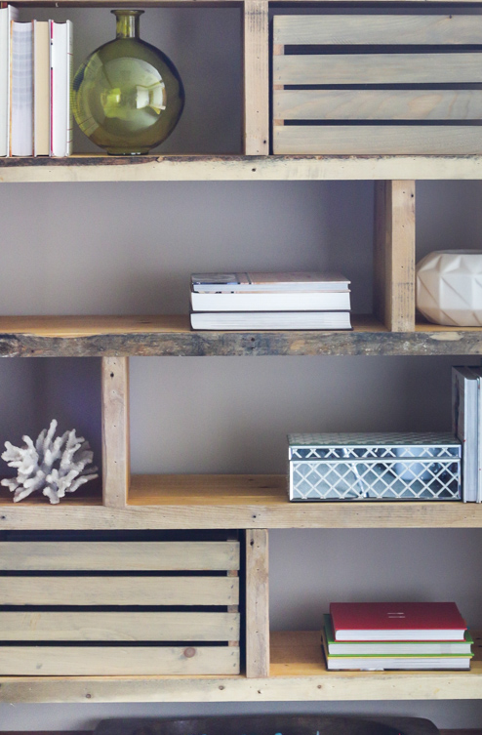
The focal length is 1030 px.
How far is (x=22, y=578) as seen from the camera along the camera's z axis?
1929 millimetres

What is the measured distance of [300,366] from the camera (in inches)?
85.3

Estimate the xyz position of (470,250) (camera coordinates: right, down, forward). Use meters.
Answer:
(0.45, -0.23, 2.02)

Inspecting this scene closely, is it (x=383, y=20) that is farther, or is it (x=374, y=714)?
(x=374, y=714)

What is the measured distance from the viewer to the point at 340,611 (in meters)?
2.05

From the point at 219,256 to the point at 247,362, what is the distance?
23 centimetres

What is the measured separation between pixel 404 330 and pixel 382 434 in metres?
0.26

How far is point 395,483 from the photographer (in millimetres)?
1915

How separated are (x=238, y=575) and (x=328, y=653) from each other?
23 centimetres

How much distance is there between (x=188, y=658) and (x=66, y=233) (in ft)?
2.85

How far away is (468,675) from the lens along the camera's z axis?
195cm

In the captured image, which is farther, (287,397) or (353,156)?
(287,397)

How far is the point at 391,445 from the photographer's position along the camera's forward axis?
1.91 metres

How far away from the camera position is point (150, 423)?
85.5 inches

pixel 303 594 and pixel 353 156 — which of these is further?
pixel 303 594

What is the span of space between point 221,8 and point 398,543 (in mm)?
1163

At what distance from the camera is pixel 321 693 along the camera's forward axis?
6.35 feet

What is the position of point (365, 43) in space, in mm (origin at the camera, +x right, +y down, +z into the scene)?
(220, -572, 1799)

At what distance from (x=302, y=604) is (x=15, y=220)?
101cm

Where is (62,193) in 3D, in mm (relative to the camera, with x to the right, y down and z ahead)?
(-365, -356, 2102)

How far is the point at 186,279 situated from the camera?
2131 mm
